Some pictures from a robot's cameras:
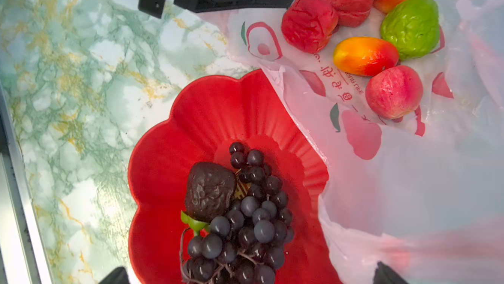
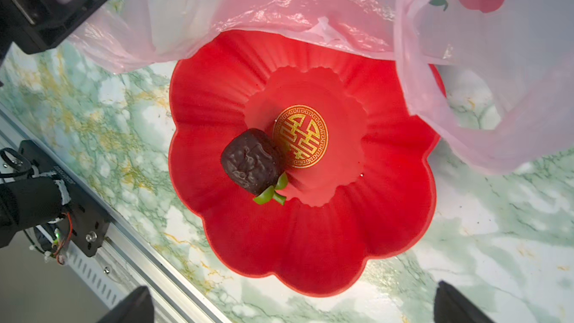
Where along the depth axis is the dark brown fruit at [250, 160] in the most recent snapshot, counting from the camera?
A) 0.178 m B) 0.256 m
B
